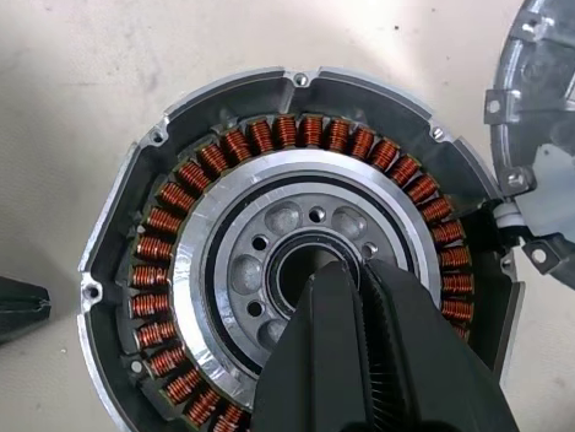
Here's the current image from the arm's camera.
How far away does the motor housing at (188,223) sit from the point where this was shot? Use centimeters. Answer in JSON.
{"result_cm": 10.0}
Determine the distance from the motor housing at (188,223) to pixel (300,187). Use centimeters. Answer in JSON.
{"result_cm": 2.5}
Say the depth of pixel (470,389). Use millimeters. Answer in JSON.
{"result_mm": 61}
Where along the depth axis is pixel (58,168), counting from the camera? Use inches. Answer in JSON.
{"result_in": 5.1}
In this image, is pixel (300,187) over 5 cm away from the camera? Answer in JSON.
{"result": true}
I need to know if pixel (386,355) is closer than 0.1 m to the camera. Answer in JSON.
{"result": true}
